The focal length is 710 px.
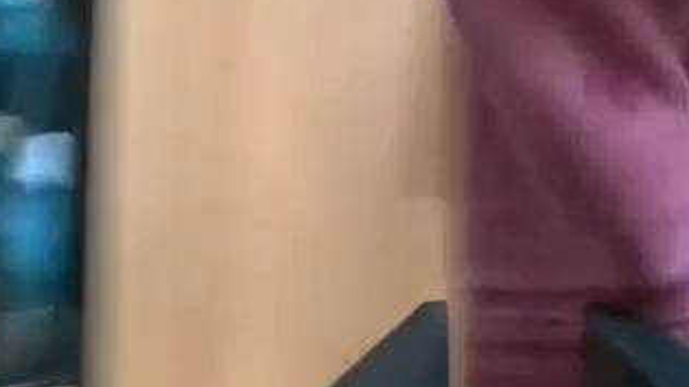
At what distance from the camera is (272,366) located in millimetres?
190

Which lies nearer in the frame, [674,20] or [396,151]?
[674,20]

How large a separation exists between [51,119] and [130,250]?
49 mm

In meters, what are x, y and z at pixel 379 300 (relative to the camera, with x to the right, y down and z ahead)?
(0.009, 0.026, 0.173)

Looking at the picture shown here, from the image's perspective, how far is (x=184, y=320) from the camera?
20.8cm

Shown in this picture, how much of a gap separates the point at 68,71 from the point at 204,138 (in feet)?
0.194

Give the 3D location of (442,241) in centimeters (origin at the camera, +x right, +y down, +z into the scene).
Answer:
(2.3, 1.1, 16.4)

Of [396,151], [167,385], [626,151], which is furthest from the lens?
[167,385]

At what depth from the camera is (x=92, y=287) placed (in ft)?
0.744

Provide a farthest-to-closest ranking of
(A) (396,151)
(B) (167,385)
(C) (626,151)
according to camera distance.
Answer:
(B) (167,385)
(A) (396,151)
(C) (626,151)

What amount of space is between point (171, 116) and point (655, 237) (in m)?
0.155

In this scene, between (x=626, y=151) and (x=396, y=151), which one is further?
(x=396, y=151)

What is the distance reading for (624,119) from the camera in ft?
0.314

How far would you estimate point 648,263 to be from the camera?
9.3cm

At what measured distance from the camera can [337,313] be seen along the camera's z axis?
7.08 inches

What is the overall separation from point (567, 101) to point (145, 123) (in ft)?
0.502

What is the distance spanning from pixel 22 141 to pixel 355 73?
0.115 metres

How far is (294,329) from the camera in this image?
0.613 ft

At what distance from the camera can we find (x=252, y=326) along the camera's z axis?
0.194m

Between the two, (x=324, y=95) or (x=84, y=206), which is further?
(x=84, y=206)

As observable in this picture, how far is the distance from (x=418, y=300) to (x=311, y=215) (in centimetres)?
3.7

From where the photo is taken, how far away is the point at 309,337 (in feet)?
0.604

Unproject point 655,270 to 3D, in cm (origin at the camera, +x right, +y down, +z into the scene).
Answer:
(4.3, 1.1, 9.3)
